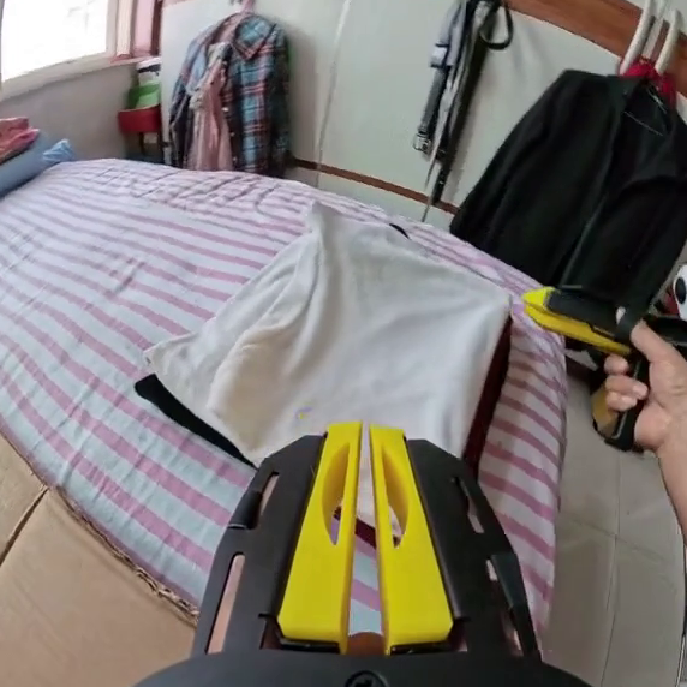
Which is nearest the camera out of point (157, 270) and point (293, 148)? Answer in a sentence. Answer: Checking point (157, 270) against point (293, 148), the one with less depth is point (157, 270).
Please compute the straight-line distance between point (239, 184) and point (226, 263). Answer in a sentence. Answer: Going straight from point (239, 184) to point (226, 263) covers 44 centimetres.
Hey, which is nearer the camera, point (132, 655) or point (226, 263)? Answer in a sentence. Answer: Of point (226, 263) and point (132, 655), the one nearer the lens is point (132, 655).
